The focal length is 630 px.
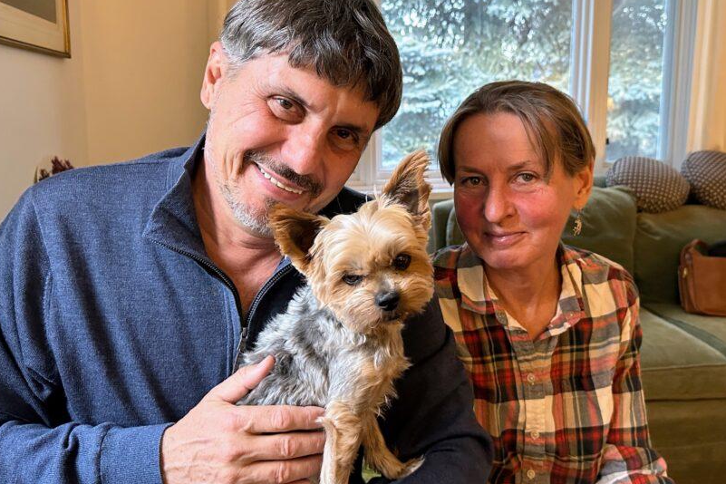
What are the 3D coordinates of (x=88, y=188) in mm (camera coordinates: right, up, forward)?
(-497, 96, 1177)

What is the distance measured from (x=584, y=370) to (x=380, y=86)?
2.77 feet

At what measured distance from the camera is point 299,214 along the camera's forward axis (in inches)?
39.1

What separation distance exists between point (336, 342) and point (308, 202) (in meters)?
0.26

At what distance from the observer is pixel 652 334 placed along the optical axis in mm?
2918

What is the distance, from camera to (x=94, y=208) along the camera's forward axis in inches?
45.6

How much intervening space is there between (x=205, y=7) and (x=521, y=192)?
284cm

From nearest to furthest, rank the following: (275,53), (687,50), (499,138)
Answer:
(275,53), (499,138), (687,50)

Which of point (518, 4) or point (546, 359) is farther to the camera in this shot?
point (518, 4)

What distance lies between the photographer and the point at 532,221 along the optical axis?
55.3 inches

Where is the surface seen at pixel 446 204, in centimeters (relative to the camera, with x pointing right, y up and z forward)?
(43, 20, 327)

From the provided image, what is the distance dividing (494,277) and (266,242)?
61 centimetres

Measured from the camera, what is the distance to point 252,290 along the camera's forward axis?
121 centimetres

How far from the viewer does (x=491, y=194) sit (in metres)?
1.42

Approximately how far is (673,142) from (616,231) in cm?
150

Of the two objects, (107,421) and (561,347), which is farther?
(561,347)

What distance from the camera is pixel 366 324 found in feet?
3.24

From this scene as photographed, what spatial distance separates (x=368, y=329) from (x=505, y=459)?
0.66 metres

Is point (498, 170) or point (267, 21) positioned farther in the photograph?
point (498, 170)

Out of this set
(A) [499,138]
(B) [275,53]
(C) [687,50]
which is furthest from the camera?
(C) [687,50]

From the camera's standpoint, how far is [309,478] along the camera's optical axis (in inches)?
40.5

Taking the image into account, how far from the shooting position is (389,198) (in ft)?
3.50

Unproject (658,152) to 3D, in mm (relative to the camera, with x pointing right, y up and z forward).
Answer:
(2188, 661, 4588)
